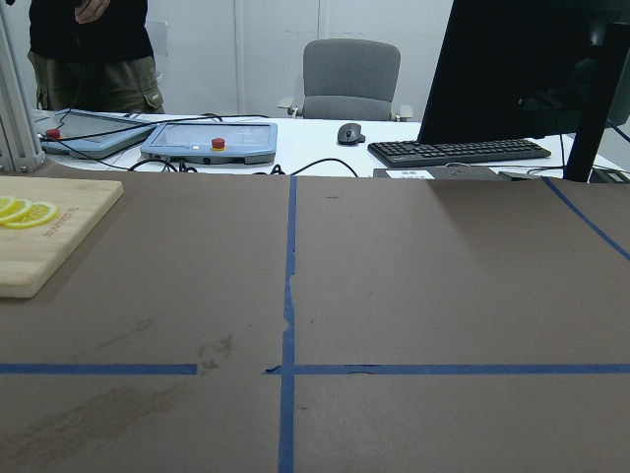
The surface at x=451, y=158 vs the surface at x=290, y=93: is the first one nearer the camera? Yep
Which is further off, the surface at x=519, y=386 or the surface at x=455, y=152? The surface at x=455, y=152
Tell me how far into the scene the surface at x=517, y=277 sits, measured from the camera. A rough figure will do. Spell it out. Nineteen inches
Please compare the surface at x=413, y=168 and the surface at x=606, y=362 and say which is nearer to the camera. The surface at x=606, y=362
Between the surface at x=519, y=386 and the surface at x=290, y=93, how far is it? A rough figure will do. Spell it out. Ninety-four inches
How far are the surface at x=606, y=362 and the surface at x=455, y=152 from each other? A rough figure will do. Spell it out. Thirty inches
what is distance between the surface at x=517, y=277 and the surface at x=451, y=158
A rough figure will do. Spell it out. Twenty-four inches
